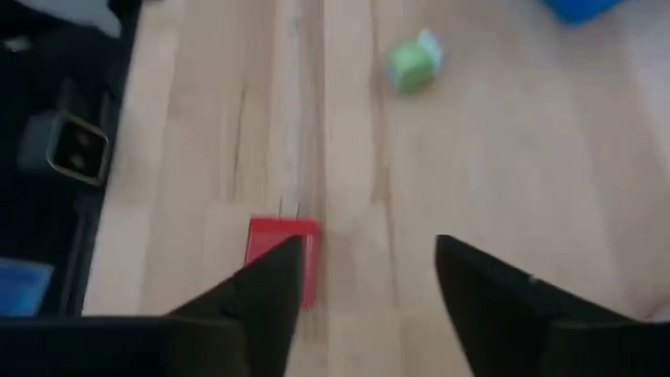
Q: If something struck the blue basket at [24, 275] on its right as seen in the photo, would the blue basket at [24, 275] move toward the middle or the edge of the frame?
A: the edge
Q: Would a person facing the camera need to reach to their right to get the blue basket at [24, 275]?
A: yes
